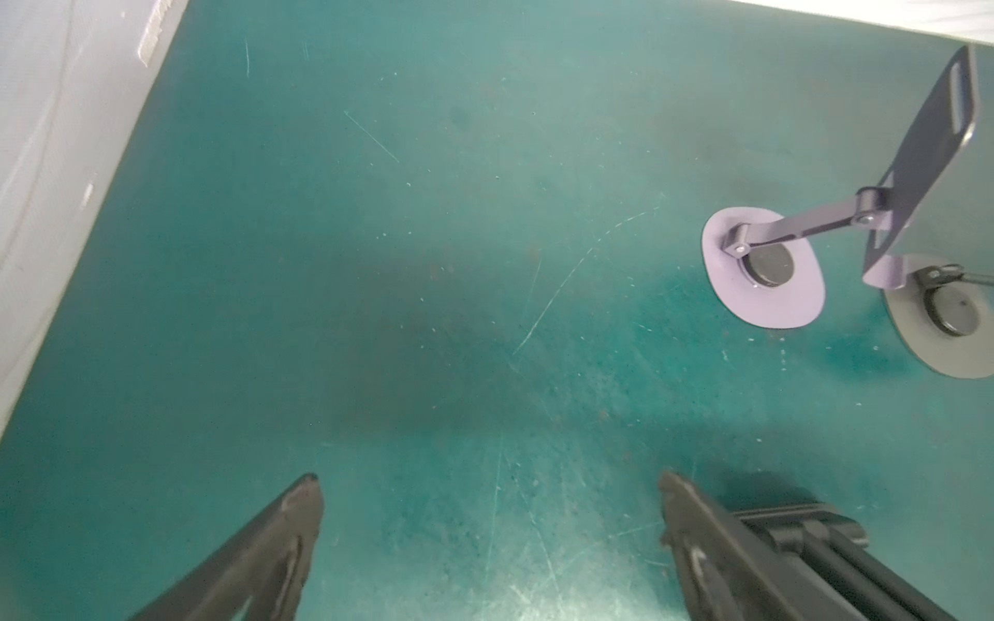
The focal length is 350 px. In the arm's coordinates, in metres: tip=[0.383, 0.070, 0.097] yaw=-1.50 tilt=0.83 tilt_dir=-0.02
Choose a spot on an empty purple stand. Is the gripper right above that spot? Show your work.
Empty purple stand: pixel (764, 269)
Where the gripper would land: (470, 473)
Gap right in the image ≈ 0.188 m
Gap up in the image ≈ 0.110 m
Image right, in the arm's axes = (cos(yaw), sin(yaw)) = (cos(-1.50), sin(-1.50)) = (0.071, -0.997)
Image up, in the arm's axes = (-sin(yaw), cos(yaw)) = (0.997, 0.071)
Move = gap right · image right + gap up · image up = 0.188 · (0.071, -0.997) + 0.110 · (0.997, 0.071) = (0.123, -0.180) m
New position = tip + move = (0.383, 0.070) + (0.123, -0.180) = (0.506, -0.110) m
Length of the move = √(0.123² + (-0.180)²) = 0.218 m
Lined up (within 0.02 m)? 0.218 ≥ 0.02, so no
